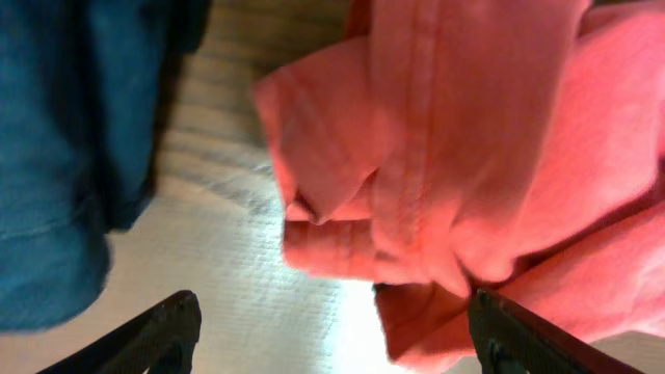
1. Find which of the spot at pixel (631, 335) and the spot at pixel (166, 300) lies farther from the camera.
the spot at pixel (631, 335)
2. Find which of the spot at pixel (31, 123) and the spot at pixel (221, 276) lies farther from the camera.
the spot at pixel (221, 276)
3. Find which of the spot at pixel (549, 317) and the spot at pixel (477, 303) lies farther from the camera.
the spot at pixel (549, 317)
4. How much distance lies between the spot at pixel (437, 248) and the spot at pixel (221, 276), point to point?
11.0 cm
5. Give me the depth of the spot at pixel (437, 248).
11.4 cm
